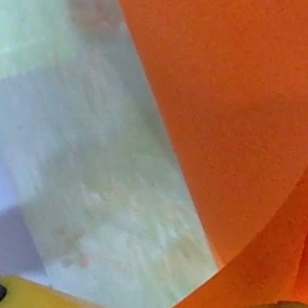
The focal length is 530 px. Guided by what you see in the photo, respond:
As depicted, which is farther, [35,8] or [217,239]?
[35,8]

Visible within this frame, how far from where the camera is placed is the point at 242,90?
0.12 meters

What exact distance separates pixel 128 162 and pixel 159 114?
0.171ft

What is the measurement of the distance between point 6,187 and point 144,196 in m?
0.56

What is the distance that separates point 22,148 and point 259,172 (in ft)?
1.20

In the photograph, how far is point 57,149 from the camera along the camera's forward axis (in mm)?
339

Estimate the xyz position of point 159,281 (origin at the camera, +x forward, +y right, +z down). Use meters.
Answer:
(0.248, 0.003, 0.058)

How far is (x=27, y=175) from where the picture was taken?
49.6 centimetres

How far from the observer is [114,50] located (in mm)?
188

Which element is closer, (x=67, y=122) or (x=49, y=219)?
(x=67, y=122)

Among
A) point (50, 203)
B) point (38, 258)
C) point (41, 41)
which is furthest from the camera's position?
point (38, 258)

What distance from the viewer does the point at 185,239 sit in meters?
0.20

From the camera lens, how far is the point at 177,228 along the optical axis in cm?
19.8

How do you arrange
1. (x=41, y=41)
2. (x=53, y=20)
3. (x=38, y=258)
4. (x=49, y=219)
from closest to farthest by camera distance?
(x=53, y=20), (x=41, y=41), (x=49, y=219), (x=38, y=258)

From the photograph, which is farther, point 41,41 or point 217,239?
point 41,41

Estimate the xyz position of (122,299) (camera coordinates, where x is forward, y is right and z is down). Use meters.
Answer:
(0.335, -0.017, 0.087)

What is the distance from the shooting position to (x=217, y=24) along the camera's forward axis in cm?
11.9

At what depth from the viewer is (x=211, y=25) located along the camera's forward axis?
0.12m

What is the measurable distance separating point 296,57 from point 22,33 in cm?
23.4

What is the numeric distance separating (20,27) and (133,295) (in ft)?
0.52

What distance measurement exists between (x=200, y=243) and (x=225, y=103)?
2.72 inches

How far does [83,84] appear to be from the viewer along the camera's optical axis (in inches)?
9.34

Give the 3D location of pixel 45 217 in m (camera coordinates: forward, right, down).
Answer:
(0.502, -0.093, 0.056)
